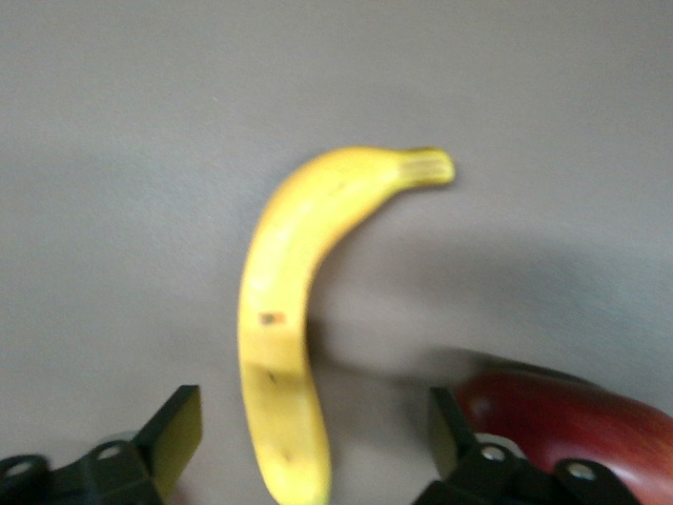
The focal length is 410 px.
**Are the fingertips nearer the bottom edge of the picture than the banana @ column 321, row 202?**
yep

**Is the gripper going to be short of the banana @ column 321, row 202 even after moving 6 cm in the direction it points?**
nope

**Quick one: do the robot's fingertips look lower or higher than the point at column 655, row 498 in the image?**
higher

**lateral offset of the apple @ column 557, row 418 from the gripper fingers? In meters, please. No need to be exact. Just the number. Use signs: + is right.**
0.10

